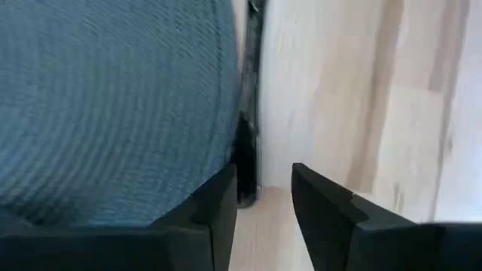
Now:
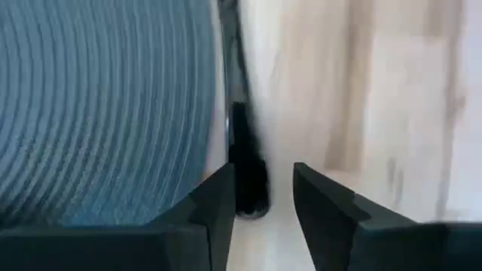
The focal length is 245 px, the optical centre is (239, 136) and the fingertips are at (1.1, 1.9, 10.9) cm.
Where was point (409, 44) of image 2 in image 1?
[416, 95]
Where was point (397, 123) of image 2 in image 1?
[403, 157]
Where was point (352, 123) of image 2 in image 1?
[369, 154]
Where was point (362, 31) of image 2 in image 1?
[383, 80]
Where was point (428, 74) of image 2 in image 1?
[428, 120]
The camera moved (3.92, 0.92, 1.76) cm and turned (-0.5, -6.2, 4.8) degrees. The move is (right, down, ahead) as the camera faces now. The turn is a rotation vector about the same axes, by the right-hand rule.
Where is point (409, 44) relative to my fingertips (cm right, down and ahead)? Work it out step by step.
Same point in image 1: (416, 95)
Lens distortion: small
With the camera's turn undone = (416, 95) rotated by (0.5, 6.2, -4.8) degrees = (456, 72)
Parallax in x = 456 - 409 = 47 px
Pixels from centre = 456 - 239 = 217 px
Depth = (focal length * move right - pixels from centre * move ahead) / parallax = (245 * 3.92 - 217 * 1.76) / 47 = (960.4 - 381.92) / 47 = 578.48 / 47 = 12.3 cm
Right of the camera: about 8.7 cm
Down from the camera: about -4.7 cm
Offset = (right, down, depth) - fingertips = (8.7, -4.7, 12.3) - (1.1, 1.9, 10.9) = (7.6, -6.6, 1.4) cm
Would the fingertips close on that exact spot? no
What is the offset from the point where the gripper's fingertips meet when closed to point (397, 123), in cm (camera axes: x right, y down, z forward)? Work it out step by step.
Same point in image 1: (403, 157)
Lens distortion: small
With the camera's turn undone = (403, 157) rotated by (0.5, 6.2, -4.8) degrees = (446, 140)
Parallax in x = 446 - 397 = 49 px
Pixels from centre = 446 - 239 = 207 px
Depth = (focal length * move right - pixels from centre * move ahead) / parallax = (245 * 3.92 - 207 * 1.76) / 49 = (960.4 - 364.32) / 49 = 596.08 / 49 = 12.2 cm
Right of the camera = (x - centre x) * depth / focal length = (397 - 239) * 12.2 / 245 = 7.9 cm
Down from the camera = (y - centre y) * depth / focal length = (123 - 136) * 12.2 / 245 = -0.6 cm
Offset = (right, down, depth) - fingertips = (7.9, -0.6, 12.2) - (1.1, 1.9, 10.9) = (6.8, -2.5, 1.3) cm
Would the fingertips close on that exact spot? no
